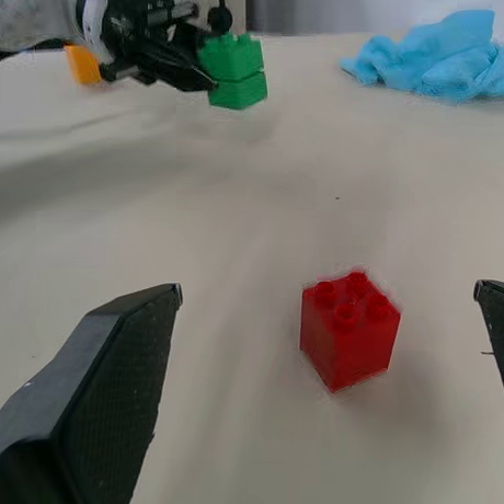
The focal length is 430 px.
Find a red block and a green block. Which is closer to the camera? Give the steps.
Red block: at (350, 318), depth: about 16.8 cm
Green block: at (232, 59), depth: about 35.8 cm
Depths: 16.8 < 35.8
Closer: red block
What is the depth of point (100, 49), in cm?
32.8
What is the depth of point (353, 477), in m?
0.157
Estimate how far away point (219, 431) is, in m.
0.170
